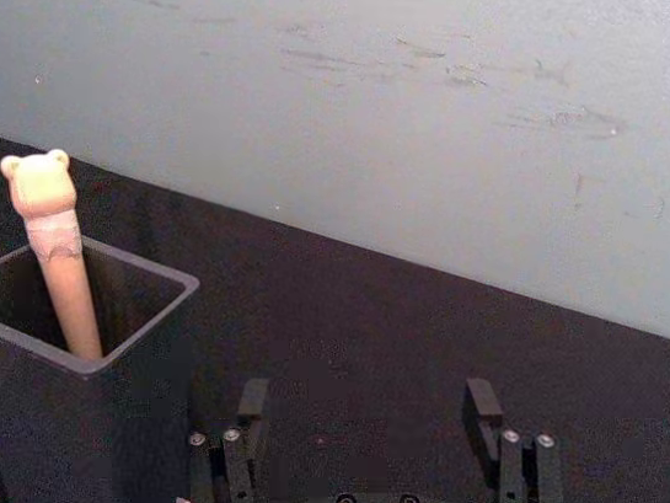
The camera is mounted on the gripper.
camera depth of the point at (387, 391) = 31 cm
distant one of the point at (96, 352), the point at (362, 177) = the point at (362, 177)
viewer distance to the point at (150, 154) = 50 cm
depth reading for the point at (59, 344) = 19 cm
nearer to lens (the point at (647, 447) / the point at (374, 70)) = the point at (647, 447)
